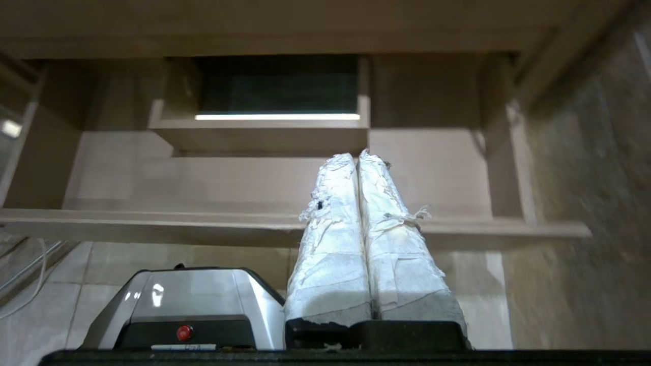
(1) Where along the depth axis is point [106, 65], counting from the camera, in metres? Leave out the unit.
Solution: 0.756
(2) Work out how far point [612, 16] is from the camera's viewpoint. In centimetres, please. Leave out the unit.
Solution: 48.2
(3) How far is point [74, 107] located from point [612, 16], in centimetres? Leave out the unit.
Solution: 103.7
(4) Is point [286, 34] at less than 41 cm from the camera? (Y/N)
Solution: N.
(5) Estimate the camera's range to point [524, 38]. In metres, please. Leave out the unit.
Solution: 0.534
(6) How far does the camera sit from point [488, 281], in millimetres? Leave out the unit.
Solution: 832
